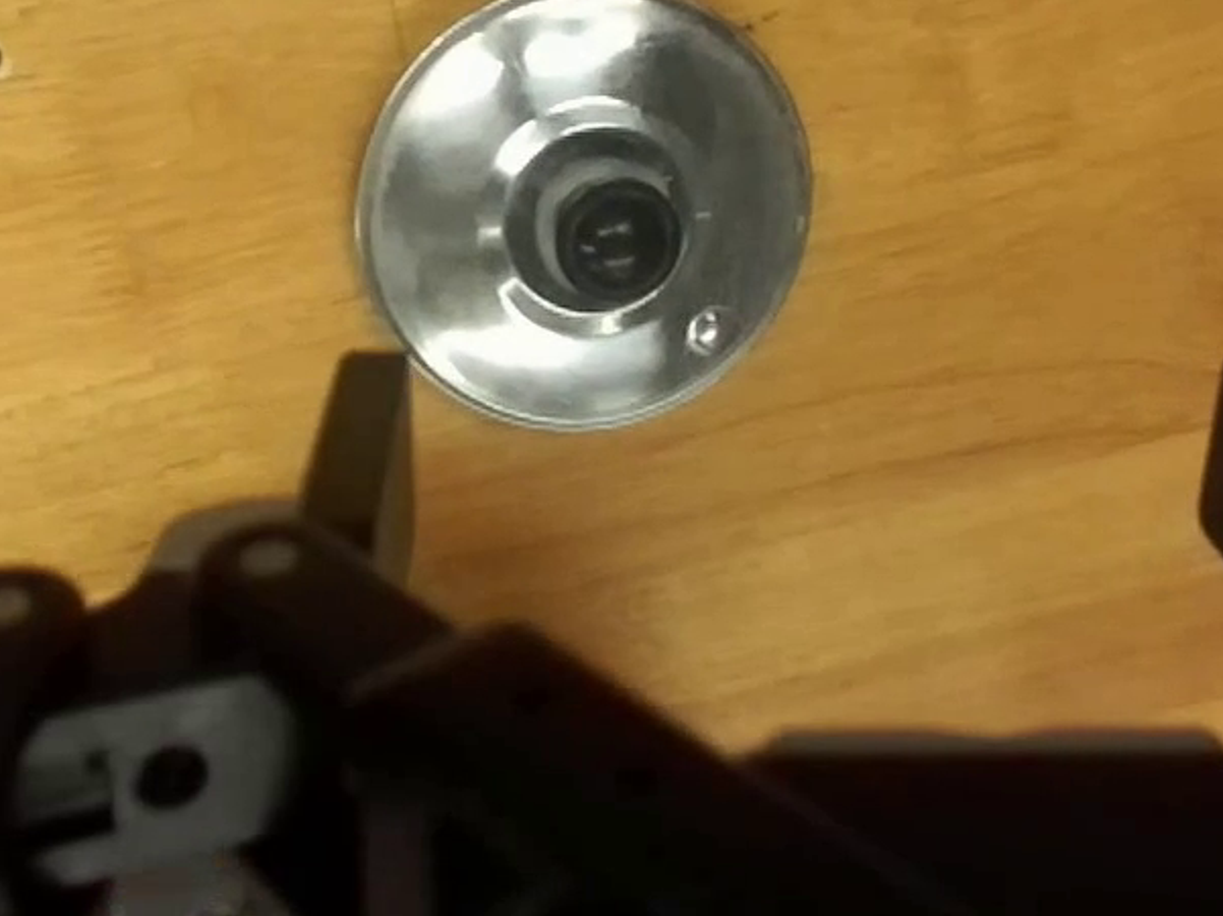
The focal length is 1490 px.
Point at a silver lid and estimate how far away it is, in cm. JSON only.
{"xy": [591, 163], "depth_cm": 30.1}
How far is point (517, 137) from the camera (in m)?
0.30
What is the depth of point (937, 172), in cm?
33.1
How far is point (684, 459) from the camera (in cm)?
33.7
